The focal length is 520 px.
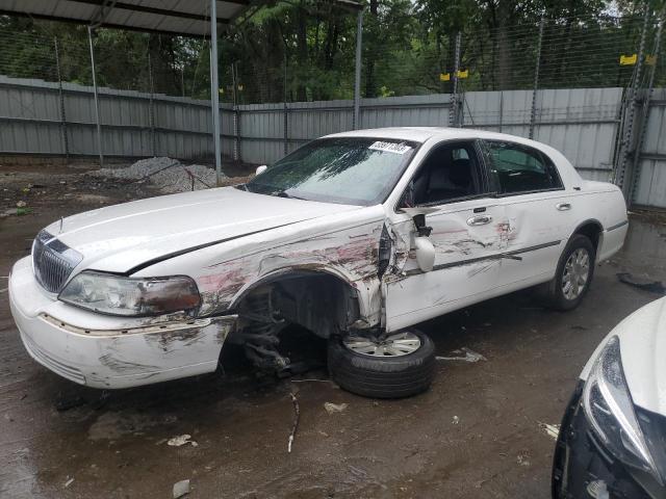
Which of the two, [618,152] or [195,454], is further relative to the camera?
[618,152]

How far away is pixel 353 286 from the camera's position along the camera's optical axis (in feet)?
10.6

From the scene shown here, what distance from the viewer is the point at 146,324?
2.58 m

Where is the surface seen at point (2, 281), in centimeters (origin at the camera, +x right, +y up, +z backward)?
(-354, -34, -560)

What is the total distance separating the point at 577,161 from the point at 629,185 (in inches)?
42.0

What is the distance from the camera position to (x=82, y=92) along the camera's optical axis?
17125mm

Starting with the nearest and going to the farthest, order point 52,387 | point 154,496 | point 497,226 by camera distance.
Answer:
point 154,496
point 52,387
point 497,226

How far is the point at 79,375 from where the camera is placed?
8.55 ft

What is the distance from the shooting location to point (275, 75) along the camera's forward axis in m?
17.0

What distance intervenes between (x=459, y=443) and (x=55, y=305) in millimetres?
2340

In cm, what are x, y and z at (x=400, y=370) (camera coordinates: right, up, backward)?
(42, -76, -329)

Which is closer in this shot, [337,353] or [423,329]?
[337,353]

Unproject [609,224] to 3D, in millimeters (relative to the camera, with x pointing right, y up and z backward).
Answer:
(2806, 259, -5309)

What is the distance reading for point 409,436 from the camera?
301 cm

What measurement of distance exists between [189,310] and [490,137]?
2.98 m

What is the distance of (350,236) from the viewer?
10.4 ft

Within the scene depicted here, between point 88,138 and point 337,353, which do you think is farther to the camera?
point 88,138

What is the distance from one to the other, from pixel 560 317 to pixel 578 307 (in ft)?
1.37

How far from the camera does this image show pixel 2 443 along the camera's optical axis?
112 inches

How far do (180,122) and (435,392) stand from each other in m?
17.6

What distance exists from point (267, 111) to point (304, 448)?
615 inches

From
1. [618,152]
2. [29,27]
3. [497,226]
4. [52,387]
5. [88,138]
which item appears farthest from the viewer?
[29,27]

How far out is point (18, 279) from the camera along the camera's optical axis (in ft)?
10.7
